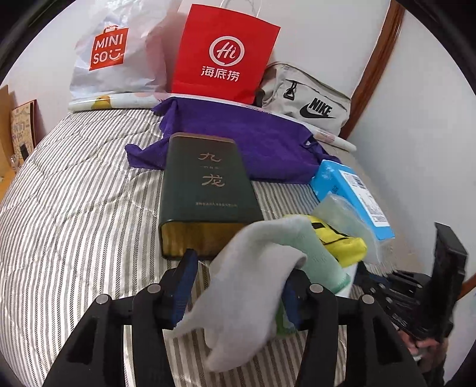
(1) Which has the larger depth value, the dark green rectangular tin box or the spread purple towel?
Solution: The spread purple towel.
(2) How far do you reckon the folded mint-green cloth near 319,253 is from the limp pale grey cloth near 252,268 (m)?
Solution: Around 0.052 m.
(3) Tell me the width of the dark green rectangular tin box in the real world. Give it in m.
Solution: Around 0.076 m.
